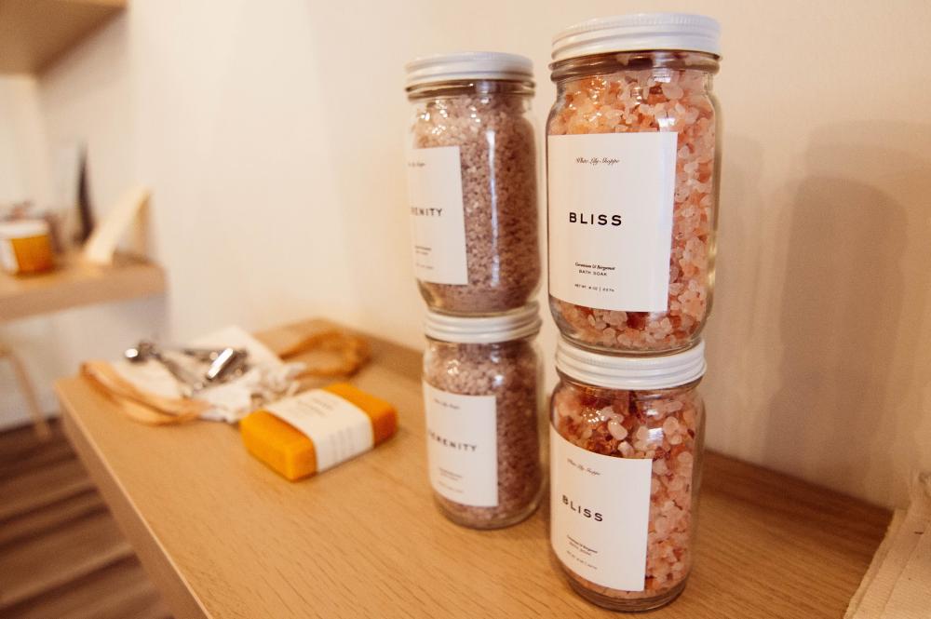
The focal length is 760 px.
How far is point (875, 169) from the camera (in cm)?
39.7
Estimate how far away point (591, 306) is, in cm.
34.9
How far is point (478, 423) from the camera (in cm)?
42.8
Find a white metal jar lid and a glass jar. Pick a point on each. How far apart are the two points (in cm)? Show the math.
White metal jar lid: at (640, 35), depth ≈ 31.7 cm
Glass jar: at (633, 181), depth ≈ 32.6 cm
Difference across the image ≈ 5.9 cm
Depth difference = 32.6 - 31.7 = 0.9 cm
Total distance = √(difference across the image² + depth difference²) = √(5.9² + 0.9²) = 6.0 cm
